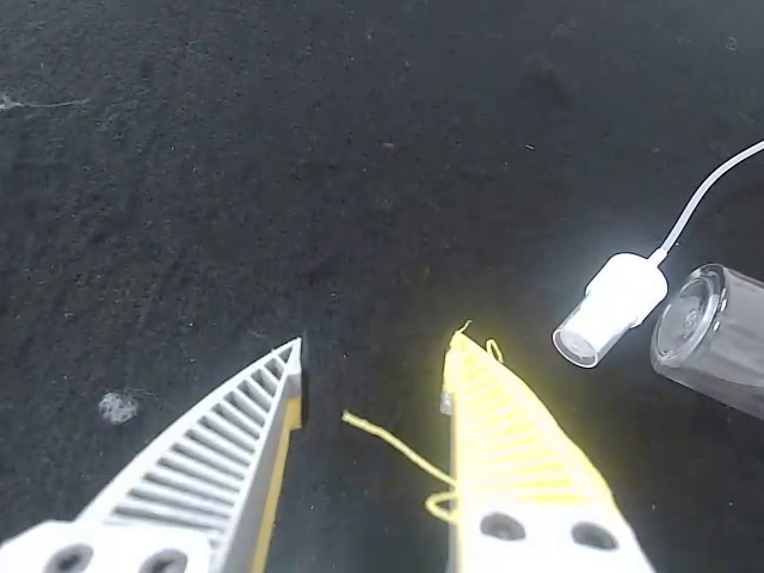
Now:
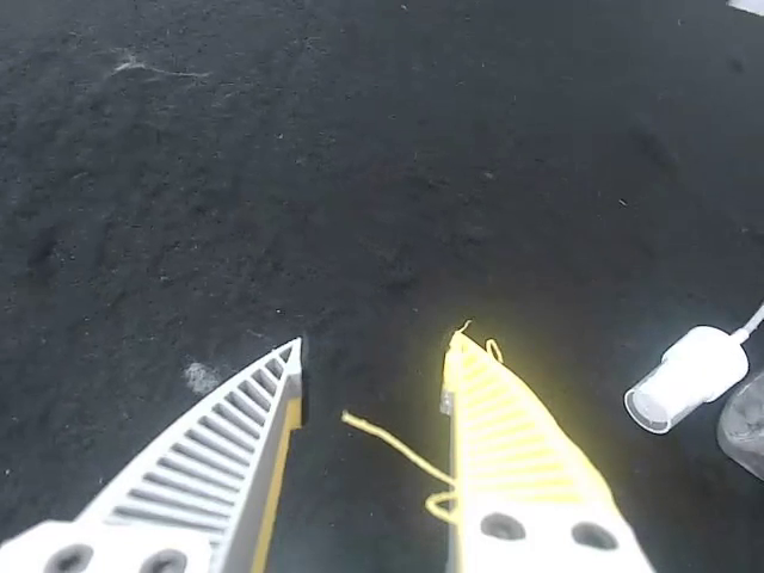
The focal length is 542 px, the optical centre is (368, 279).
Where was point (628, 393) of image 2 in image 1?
[555, 333]
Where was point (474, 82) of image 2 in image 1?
[365, 56]
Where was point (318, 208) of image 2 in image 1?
[220, 212]
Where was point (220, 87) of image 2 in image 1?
[103, 110]
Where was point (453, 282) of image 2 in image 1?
[368, 259]
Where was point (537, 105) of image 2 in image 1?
[432, 66]
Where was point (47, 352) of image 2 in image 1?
out of view
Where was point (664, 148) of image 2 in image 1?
[564, 85]
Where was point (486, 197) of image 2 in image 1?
[391, 168]
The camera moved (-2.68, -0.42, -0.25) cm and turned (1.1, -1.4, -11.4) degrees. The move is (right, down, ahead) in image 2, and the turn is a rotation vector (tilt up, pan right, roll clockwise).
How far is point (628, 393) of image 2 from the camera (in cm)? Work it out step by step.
Same point in image 1: (555, 333)
Lens distortion: small
Without the rotation = (555, 333) rotated by (-1.1, 1.4, 11.4) degrees = (555, 382)
Disparity in x = 555 - 628 = -73 px
Pixels from centre = 555 - 368 = 187 px
Depth = (focal length * move right - pixels from centre * move ahead) / disparity = (542 * (-2.68) - 187 * (-0.25)) / (-73) = (-1452.56 - (-46.75)) / (-73) = -1405.81 / (-73) = 19.3 cm
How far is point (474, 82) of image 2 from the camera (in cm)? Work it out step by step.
Same point in image 1: (365, 56)
Lens distortion: small
Without the rotation = (365, 56) rotated by (-1.1, 1.4, 11.4) degrees = (421, 73)
Disparity in x = 421 - 474 = -53 px
Pixels from centre = 421 - 368 = 53 px
Depth = (focal length * move right - pixels from centre * move ahead) / disparity = (542 * (-2.68) - 53 * (-0.25)) / (-53) = (-1452.56 - (-13.25)) / (-53) = -1439.31 / (-53) = 27.2 cm
